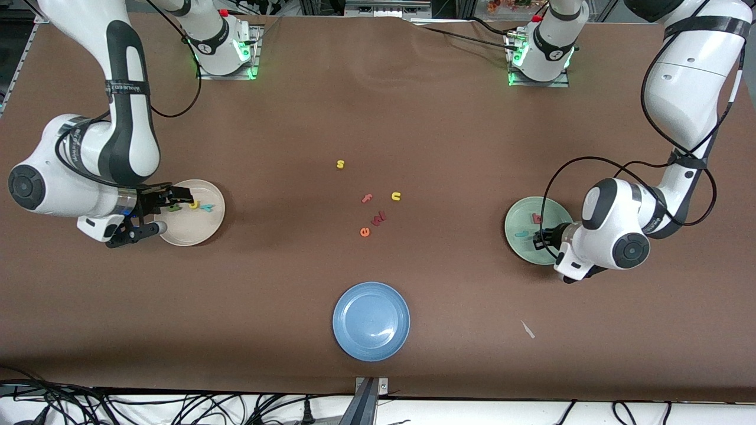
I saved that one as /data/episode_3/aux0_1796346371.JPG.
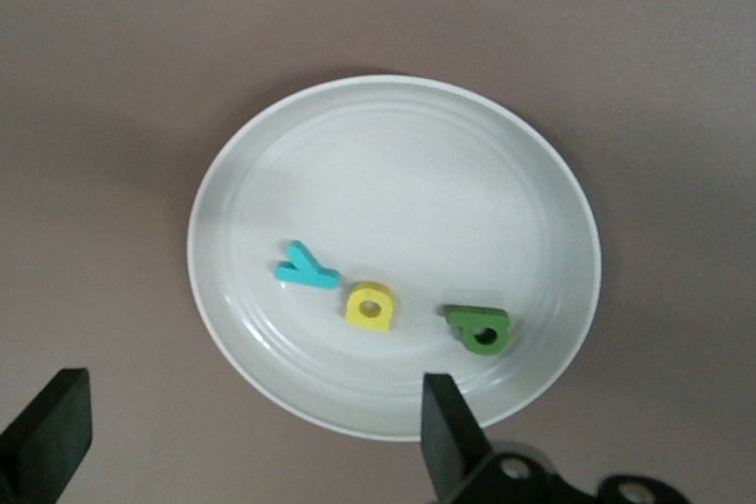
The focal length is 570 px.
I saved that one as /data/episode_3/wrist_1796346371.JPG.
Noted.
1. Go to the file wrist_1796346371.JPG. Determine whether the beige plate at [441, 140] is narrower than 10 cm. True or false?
false
